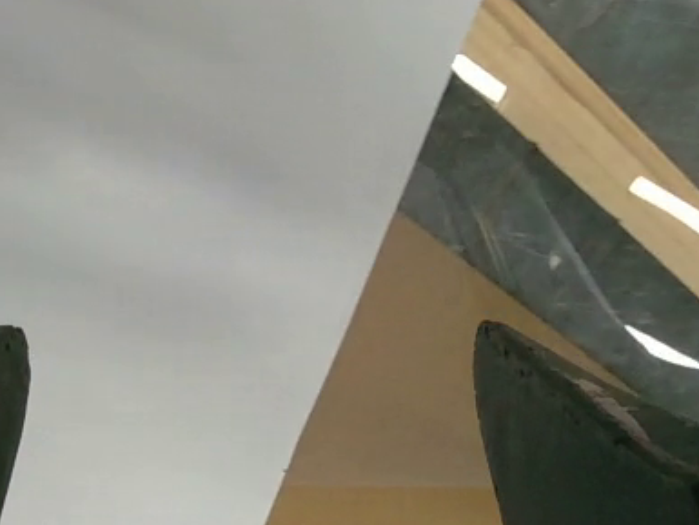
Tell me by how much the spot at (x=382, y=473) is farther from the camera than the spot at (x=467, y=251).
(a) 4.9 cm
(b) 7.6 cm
(a) 4.9 cm
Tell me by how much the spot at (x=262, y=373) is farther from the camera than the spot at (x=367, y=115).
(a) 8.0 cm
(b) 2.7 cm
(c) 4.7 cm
(c) 4.7 cm
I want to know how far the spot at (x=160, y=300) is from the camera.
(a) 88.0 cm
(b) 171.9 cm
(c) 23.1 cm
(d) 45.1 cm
(c) 23.1 cm
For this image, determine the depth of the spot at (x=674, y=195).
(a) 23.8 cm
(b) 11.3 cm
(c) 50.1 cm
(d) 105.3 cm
(a) 23.8 cm
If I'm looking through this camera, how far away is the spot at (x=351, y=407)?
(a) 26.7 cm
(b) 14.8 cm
(a) 26.7 cm
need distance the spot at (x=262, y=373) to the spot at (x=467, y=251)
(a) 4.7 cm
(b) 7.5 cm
(b) 7.5 cm
